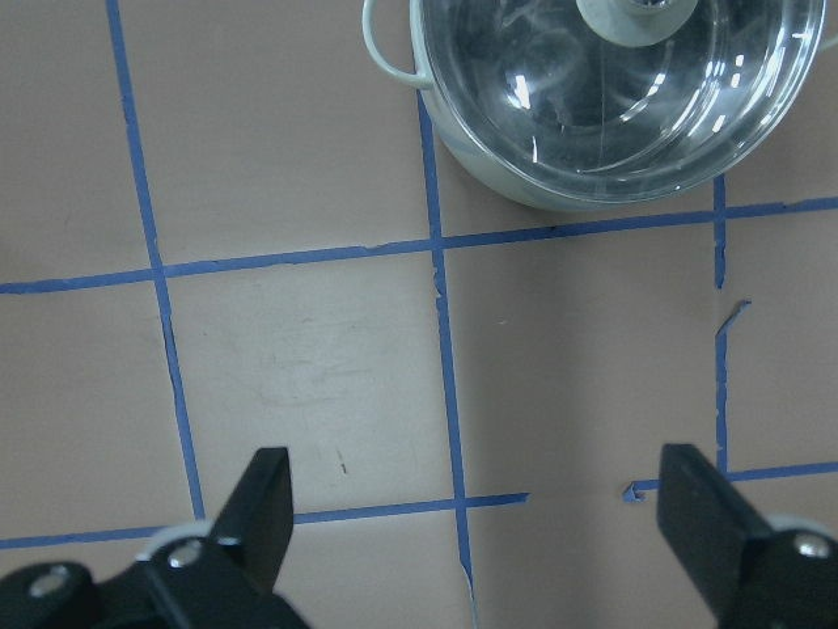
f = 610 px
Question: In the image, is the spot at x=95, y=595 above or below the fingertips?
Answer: Below.

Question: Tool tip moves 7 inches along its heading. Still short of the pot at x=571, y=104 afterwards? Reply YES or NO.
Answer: YES.

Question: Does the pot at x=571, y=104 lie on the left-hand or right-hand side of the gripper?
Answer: right

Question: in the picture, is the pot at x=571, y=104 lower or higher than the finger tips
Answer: Higher.

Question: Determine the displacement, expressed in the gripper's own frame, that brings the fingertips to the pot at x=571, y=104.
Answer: Right: 3.4 inches, up: 5.1 inches, forward: 13.1 inches.

